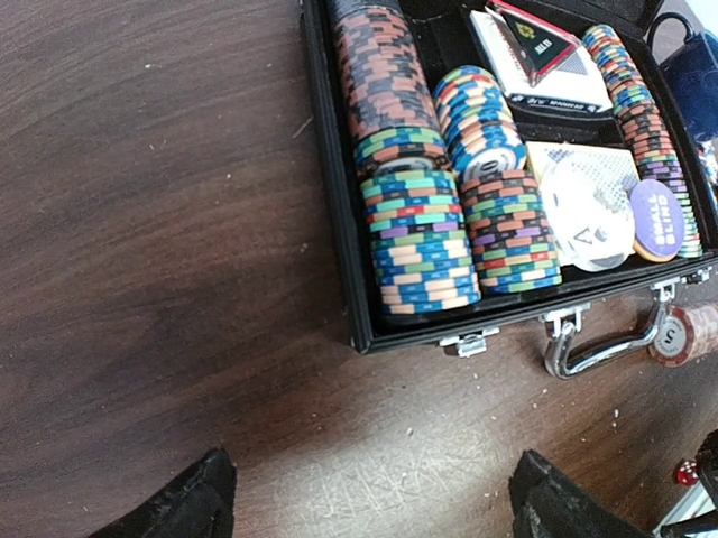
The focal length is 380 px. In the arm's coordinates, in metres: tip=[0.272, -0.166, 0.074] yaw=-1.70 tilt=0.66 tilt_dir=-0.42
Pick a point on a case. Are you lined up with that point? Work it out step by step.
Case: pixel (447, 45)
Going straight down, the gripper lands at: (339, 430)
Offset right in the image ≈ 0.055 m
Offset up in the image ≈ 0.211 m
Image right, in the arm's axes = (cos(yaw), sin(yaw)) = (cos(-1.70), sin(-1.70)) = (-0.129, -0.992)
Image up, in the arm's axes = (-sin(yaw), cos(yaw)) = (0.992, -0.129)
Move = offset right × image right + offset up × image up = 0.055 × (-0.129, -0.992) + 0.211 × (0.992, -0.129) = (0.202, -0.082) m
New position = tip + move = (0.272, -0.166) + (0.202, -0.082) = (0.474, -0.248) m
Length of the move = √(0.202² + (-0.082)²) = 0.218 m
Lined up (within 0.02 m)? 0.218 ≥ 0.02, so no
